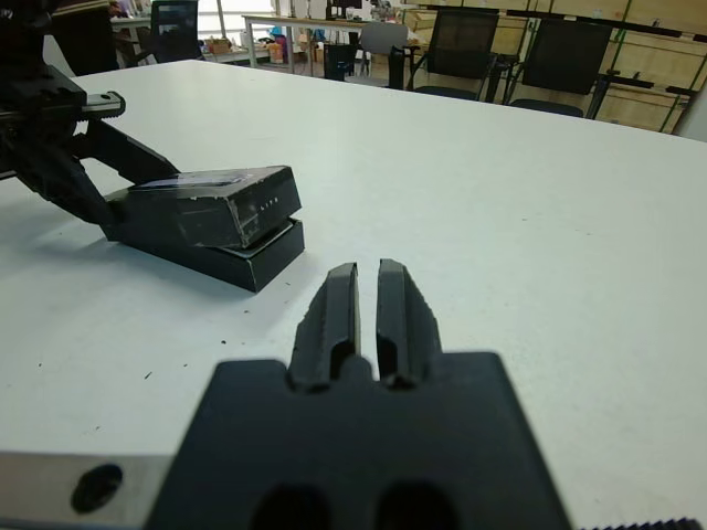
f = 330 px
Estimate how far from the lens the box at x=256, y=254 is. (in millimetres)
Approximately 168 millimetres.

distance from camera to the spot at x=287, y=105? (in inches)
Its depth is about 18.7 inches.

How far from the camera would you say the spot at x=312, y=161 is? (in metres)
I'd say 0.319 metres.

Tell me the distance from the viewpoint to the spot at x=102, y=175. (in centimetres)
27.9 centimetres, roughly.

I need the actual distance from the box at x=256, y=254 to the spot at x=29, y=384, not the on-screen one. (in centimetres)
roughly 10.6 centimetres

